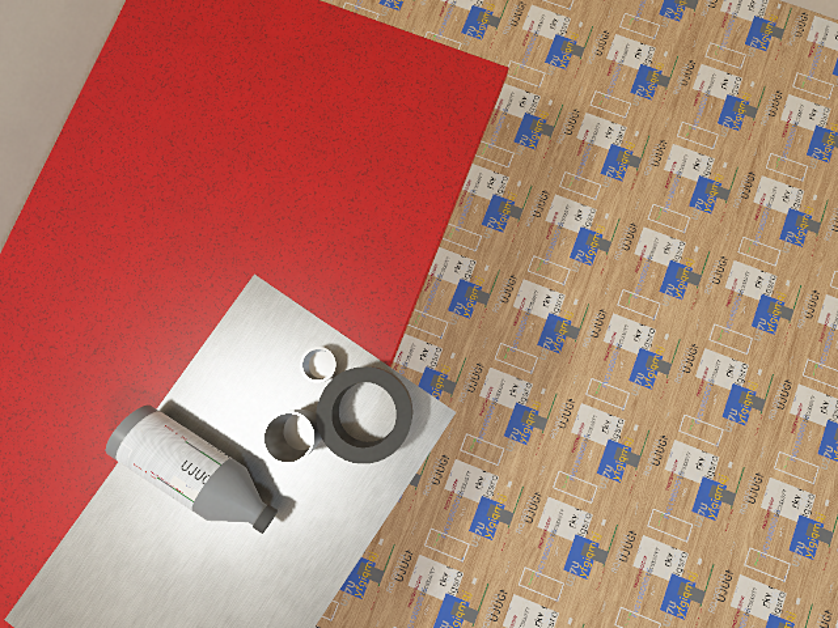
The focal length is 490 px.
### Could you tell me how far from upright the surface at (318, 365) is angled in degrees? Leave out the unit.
90

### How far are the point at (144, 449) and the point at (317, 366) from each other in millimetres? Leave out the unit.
212

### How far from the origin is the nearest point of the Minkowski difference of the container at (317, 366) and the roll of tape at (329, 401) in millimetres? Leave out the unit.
6

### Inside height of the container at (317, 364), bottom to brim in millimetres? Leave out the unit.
25

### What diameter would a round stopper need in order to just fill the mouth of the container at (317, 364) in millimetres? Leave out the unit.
38

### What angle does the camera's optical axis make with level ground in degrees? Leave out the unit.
83

